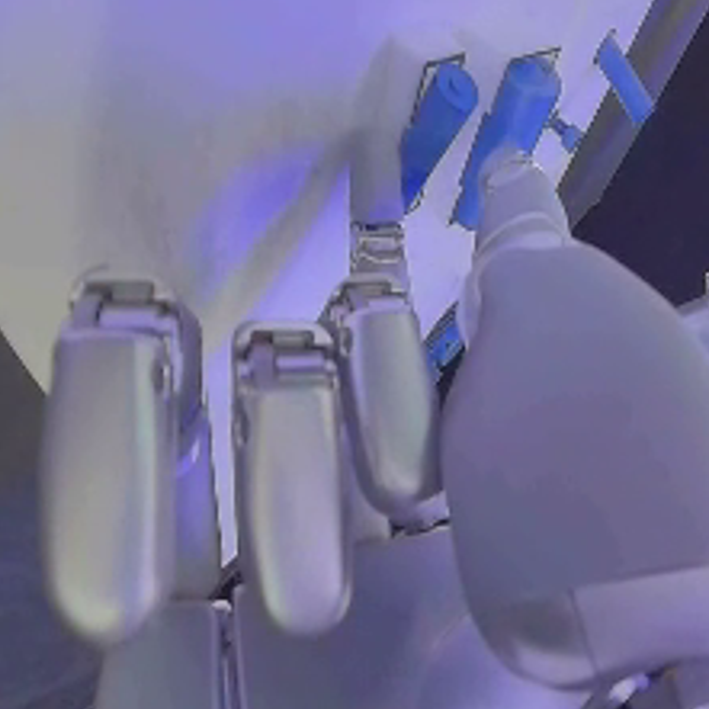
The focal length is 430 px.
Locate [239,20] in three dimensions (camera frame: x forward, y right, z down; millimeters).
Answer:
(74, -25, -51)

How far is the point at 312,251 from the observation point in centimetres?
14.5

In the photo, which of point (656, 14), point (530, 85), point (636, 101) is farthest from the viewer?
point (656, 14)

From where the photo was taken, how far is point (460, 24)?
11.3cm

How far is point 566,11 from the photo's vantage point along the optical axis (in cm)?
14.6

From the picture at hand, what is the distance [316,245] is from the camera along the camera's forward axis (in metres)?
0.144

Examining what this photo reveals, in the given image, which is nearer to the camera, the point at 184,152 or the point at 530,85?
the point at 184,152

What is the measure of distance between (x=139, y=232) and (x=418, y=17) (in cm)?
8.4

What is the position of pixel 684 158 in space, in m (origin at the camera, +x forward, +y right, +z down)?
(0.568, 0.573, -0.266)

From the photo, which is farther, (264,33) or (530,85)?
(530,85)

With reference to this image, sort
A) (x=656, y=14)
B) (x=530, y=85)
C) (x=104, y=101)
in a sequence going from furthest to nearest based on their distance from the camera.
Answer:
(x=656, y=14) → (x=530, y=85) → (x=104, y=101)

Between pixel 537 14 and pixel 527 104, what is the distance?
4.6cm

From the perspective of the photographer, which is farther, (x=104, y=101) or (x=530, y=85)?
(x=530, y=85)

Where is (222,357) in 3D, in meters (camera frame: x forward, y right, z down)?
(0.146, -0.045, 0.002)

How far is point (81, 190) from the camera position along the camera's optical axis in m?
0.076

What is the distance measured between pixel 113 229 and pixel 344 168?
69 mm

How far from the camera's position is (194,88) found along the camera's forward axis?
78mm

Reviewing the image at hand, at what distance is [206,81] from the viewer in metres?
0.079

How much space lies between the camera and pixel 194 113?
0.082 metres

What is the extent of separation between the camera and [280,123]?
0.100m

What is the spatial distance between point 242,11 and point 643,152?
804 mm

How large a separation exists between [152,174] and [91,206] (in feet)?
0.046

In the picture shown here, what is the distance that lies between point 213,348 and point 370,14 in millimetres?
93
